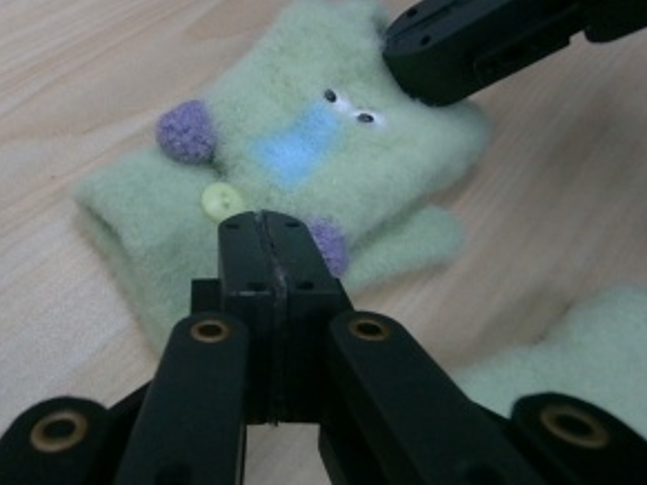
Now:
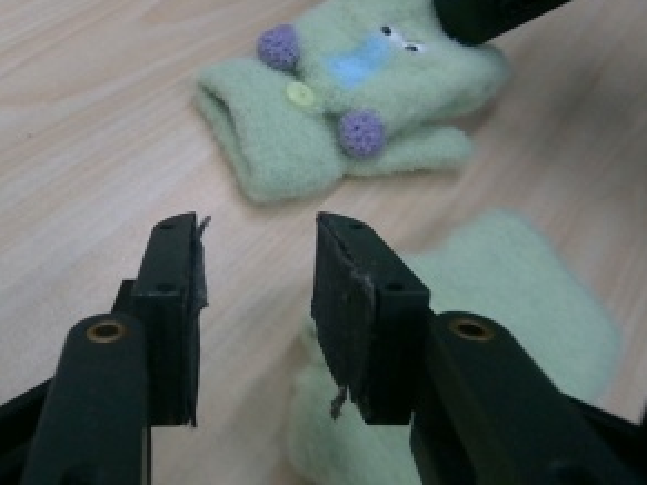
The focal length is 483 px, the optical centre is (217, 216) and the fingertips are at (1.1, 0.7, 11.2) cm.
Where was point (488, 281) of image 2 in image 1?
[627, 387]
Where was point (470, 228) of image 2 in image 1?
[597, 312]
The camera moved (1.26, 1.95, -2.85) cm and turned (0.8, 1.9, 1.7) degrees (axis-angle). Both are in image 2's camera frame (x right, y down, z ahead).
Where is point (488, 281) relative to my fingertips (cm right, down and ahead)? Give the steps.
Same point in image 1: (627, 387)
Lens distortion: small
With the camera's turn undone = (627, 387) rotated by (-0.8, -1.9, -1.7) degrees = (607, 378)
Shift in x = 607 - 488 = 119 px
Pixels from centre = 607 - 217 = 390 px
Depth = (focal length · move right - pixels from centre · move ahead) / shift = (483 · 1.26 - 390 · (-2.85)) / 119 = (608.58 - (-1111.5)) / 119 = 1720.08 / 119 = 14.5 cm
Right of the camera = (x - centre x) · depth / focal length = (488 - 217) · 14.5 / 483 = 8.1 cm
Down from the camera = (y - centre y) · depth / focal length = (281 - 216) · 14.5 / 483 = 2.0 cm
Offset = (right, down, depth) - fingertips = (8.1, 2.0, 14.5) - (1.1, 0.7, 11.2) = (7.0, 1.3, 3.3) cm
Between the fingers? no
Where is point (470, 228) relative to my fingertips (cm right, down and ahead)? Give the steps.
Same point in image 1: (597, 312)
Lens distortion: small
With the camera's turn undone = (597, 312) rotated by (-0.8, -1.9, -1.7) degrees = (575, 306)
Shift in x = 575 - 470 = 105 px
Pixels from centre = 575 - 217 = 358 px
Depth = (focal length · move right - pixels from centre · move ahead) / shift = (483 · 1.26 - 358 · (-2.85)) / 105 = (608.58 - (-1020.3)) / 105 = 1628.88 / 105 = 15.5 cm
Right of the camera = (x - centre x) · depth / focal length = (470 - 217) · 15.5 / 483 = 8.1 cm
Down from the camera = (y - centre y) · depth / focal length = (228 - 216) · 15.5 / 483 = 0.4 cm
Offset = (right, down, depth) - fingertips = (8.1, 0.4, 15.5) - (1.1, 0.7, 11.2) = (7.0, -0.3, 4.3) cm
Between the fingers? no
